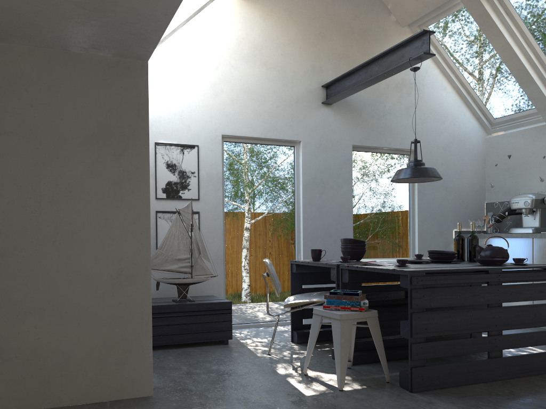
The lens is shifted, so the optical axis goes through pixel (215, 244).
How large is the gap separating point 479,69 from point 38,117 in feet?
18.0

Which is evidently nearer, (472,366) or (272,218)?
(472,366)

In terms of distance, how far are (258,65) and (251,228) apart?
5.97 ft

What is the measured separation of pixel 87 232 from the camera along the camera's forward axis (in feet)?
9.29

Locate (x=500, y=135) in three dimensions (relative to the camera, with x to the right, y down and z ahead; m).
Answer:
(3.76, -1.43, 6.11)

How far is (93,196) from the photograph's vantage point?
284cm

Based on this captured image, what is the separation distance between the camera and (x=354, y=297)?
321 centimetres

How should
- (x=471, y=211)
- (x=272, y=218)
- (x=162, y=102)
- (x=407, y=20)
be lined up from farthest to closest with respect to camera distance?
(x=471, y=211) > (x=407, y=20) > (x=272, y=218) > (x=162, y=102)

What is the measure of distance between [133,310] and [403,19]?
514 centimetres

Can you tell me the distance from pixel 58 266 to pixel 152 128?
242cm

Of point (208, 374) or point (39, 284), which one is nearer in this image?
point (39, 284)

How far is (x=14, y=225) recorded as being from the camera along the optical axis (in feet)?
8.83

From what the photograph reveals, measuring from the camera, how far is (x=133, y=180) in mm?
2921

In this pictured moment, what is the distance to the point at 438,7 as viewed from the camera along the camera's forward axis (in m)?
5.42

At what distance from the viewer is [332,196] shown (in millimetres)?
5517

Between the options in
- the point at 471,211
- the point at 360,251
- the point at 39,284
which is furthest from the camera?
the point at 471,211

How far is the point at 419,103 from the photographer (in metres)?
5.94

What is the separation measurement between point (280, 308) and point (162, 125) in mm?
2410

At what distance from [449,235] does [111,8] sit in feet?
17.6

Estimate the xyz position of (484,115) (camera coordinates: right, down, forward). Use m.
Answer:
(3.61, -1.72, 6.23)

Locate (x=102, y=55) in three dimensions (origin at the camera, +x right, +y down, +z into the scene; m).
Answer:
(-0.68, -1.15, 2.84)

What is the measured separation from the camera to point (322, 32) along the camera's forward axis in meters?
5.45

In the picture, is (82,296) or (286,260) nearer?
(82,296)
